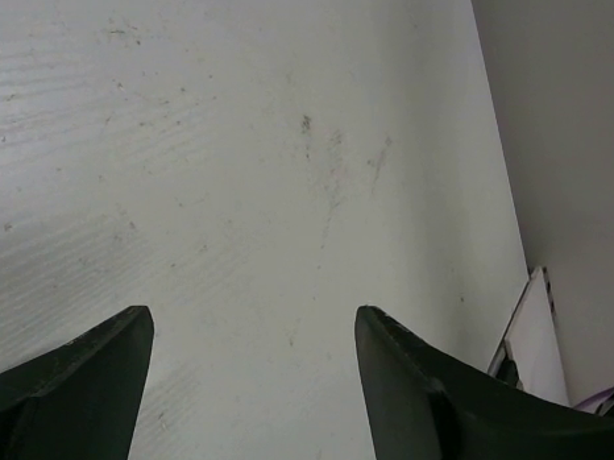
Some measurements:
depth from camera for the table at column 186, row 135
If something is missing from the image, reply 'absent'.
about 20.8 cm

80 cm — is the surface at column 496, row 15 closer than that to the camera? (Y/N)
Y

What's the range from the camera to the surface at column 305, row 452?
about 24.7 cm

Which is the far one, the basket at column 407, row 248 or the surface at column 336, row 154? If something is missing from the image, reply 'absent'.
absent

